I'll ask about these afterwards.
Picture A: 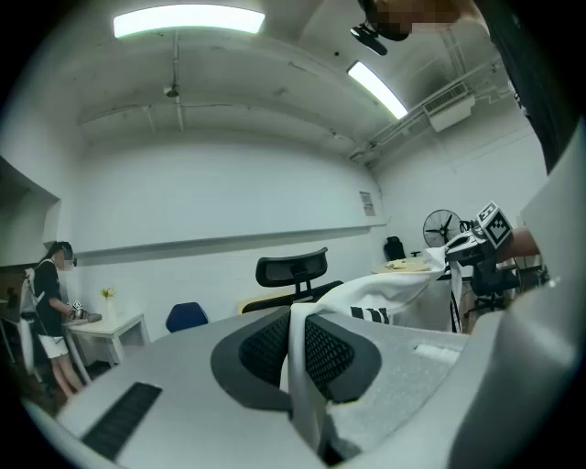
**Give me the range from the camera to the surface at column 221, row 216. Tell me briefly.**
That's 1.49 metres.

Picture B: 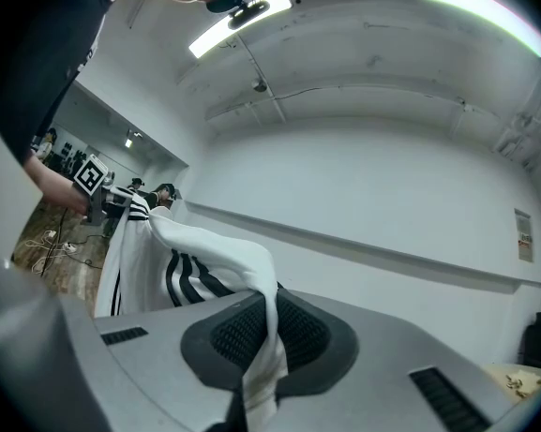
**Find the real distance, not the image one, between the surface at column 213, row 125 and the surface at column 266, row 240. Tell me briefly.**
Best guess: 2.82 metres.

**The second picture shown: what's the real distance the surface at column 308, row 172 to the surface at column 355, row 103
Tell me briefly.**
roughly 1.14 metres

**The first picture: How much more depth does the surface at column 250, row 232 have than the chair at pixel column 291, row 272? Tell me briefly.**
My estimate is 1.03 metres.

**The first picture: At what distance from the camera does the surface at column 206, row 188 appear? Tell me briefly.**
It's 1.45 metres away.

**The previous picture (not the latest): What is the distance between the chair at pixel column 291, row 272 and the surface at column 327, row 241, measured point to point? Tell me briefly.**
It's about 1.71 metres.

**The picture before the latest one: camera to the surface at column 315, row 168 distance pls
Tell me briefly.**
About 2.30 metres from the camera.

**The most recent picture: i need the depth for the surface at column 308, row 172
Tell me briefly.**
It's roughly 1.52 metres from the lens.

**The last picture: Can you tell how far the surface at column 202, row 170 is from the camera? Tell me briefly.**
Estimated at 2.66 metres.

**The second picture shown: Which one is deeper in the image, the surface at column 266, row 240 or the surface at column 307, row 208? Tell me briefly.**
I'd go with the surface at column 266, row 240.

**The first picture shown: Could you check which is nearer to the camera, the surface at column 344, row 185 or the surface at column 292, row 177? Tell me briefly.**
I'd say the surface at column 292, row 177.

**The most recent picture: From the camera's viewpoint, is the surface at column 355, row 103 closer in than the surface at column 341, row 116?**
yes

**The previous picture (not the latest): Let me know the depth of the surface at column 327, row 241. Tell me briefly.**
Estimated at 2.21 metres.

